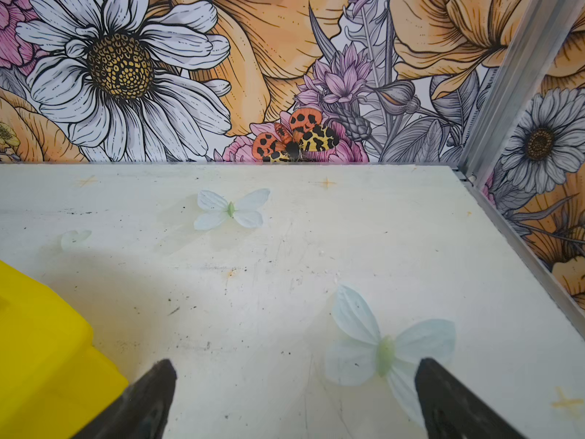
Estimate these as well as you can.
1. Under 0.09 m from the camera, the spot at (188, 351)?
nope
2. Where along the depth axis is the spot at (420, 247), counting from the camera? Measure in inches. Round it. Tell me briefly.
From the lens, the spot at (420, 247) is about 11 in away.
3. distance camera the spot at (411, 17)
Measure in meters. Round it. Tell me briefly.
Along the camera's viewing axis, the spot at (411, 17) is 0.33 m out.
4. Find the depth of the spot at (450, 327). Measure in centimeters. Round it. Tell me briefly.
In this image, the depth of the spot at (450, 327) is roughly 21 cm.
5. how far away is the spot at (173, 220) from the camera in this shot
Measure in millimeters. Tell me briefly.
The distance from the camera to the spot at (173, 220) is 320 mm.
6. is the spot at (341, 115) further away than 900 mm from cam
nope
